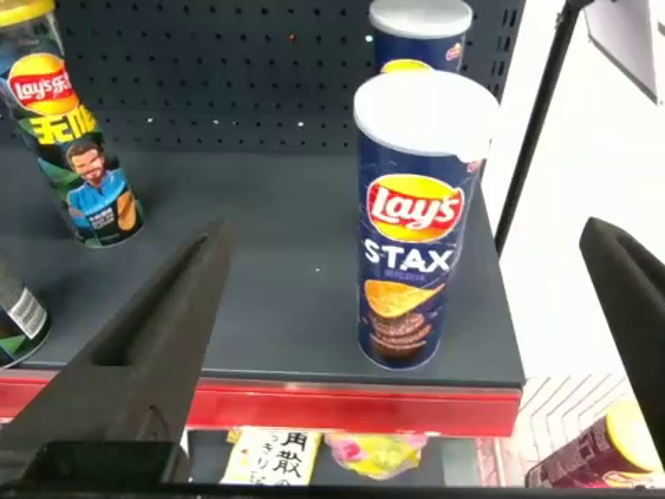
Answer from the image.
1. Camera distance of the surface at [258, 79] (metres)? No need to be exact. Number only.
0.50
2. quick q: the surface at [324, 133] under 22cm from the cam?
no
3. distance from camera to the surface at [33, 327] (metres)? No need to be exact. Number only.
0.36
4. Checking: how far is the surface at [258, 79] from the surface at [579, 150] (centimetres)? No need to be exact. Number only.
203
